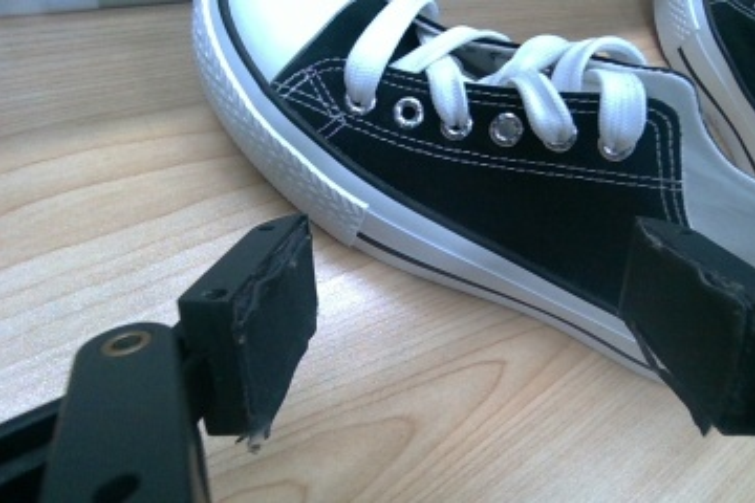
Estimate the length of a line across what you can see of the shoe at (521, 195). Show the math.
True size ~ 9.1 cm
Endpoints: (478, 295), (588, 41)
Apparent size = sqrt((588 - 478)**2 + (295 - 41)**2) = 277 px
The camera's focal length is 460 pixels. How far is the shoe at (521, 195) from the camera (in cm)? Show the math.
Distance from the camera = focal length * true size / apparent size = 460 * 9.1 / 277 = 15.1 cm
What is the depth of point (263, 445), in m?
0.130
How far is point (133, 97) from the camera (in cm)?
16.7
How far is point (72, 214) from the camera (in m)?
0.142
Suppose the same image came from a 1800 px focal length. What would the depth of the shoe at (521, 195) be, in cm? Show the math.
Distance from the camera = focal length * true size / apparent size = 1800 * 9.1 / 277 = 59.1 cm
